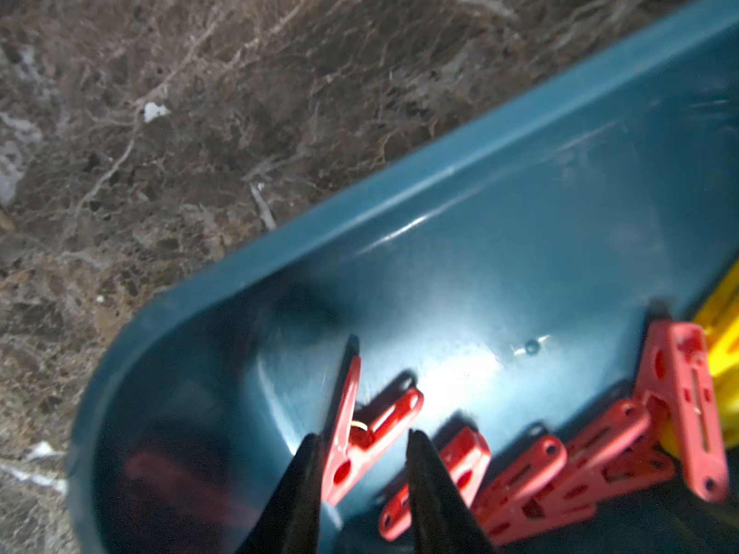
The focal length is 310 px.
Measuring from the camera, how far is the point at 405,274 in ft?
0.390

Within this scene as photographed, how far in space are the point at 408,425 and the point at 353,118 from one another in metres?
0.111

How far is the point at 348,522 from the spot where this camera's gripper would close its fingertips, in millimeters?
69

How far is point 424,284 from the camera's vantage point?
0.120 m

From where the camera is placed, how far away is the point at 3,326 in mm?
119

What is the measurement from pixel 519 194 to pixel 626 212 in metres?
0.042

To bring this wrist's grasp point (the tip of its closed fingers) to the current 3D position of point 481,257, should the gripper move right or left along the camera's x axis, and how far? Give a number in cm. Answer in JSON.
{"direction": "right", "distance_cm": 4.5}

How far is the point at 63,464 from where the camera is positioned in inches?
5.25

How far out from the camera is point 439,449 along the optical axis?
0.136 meters

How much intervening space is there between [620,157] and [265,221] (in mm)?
131

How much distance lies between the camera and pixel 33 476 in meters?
0.133

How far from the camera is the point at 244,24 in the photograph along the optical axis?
0.102 meters

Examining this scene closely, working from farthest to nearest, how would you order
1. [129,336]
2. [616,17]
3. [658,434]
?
1. [658,434]
2. [616,17]
3. [129,336]

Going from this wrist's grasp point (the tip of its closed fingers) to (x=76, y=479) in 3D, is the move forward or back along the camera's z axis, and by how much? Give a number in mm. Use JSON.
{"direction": "back", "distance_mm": 37}

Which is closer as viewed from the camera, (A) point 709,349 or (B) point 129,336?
(B) point 129,336

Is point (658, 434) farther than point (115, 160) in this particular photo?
Yes

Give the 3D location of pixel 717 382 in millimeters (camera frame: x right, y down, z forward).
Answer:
(132, 38, 124)

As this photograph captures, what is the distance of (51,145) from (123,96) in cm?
3.2

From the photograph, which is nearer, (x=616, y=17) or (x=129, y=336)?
(x=129, y=336)

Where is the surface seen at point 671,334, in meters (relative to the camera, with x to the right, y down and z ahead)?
(0.112, 0.020, 0.119)

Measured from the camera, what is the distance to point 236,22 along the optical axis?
0.102m

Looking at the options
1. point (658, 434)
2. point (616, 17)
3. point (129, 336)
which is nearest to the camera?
point (129, 336)

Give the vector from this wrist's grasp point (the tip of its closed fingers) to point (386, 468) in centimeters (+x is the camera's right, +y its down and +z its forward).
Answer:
(1.0, 2.9, 4.0)

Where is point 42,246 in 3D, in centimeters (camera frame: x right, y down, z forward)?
(-12.4, -1.1, 11.3)

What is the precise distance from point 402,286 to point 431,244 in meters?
0.018

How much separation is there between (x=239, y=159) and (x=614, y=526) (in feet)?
0.642

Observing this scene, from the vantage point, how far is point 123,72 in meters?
0.103
